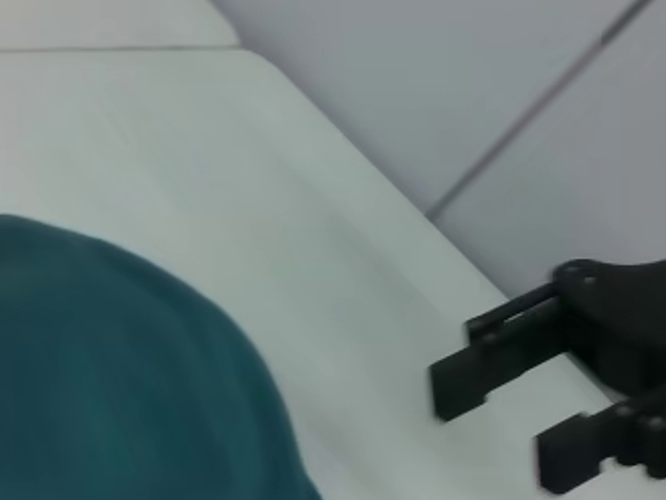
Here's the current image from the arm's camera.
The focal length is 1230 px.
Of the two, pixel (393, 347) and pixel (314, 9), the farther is pixel (314, 9).
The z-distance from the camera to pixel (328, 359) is sixty-one centimetres.
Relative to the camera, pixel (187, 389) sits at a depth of forty-seven centimetres.
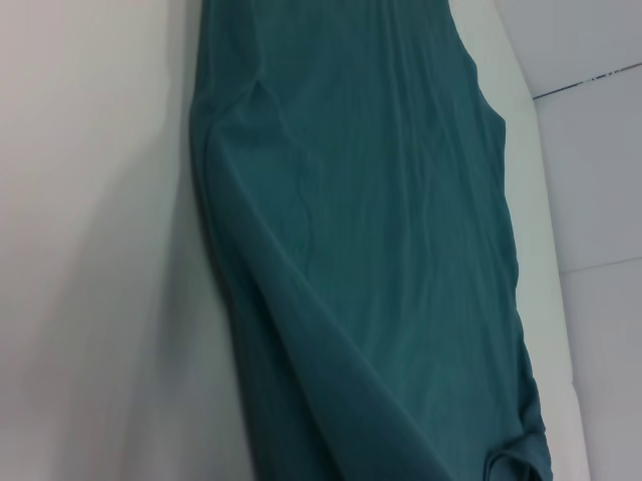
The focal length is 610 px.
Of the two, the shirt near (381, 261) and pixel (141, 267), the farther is the shirt near (381, 261).
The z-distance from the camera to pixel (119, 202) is twenty centimetres.
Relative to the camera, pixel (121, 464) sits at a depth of eighteen centimetres.
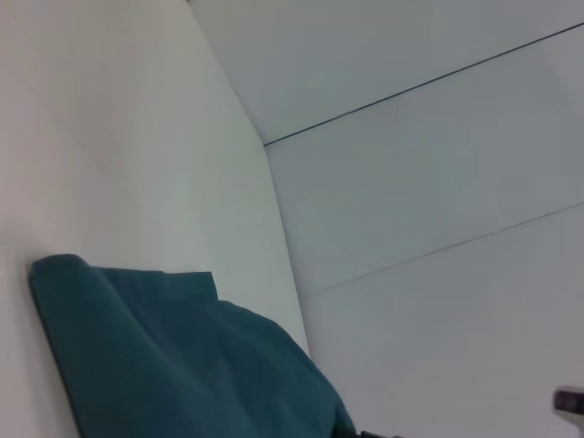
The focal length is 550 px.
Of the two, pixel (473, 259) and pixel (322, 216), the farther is pixel (322, 216).
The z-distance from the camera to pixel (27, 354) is twenty-six centimetres.
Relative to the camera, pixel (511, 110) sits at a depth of one hundred six centimetres.
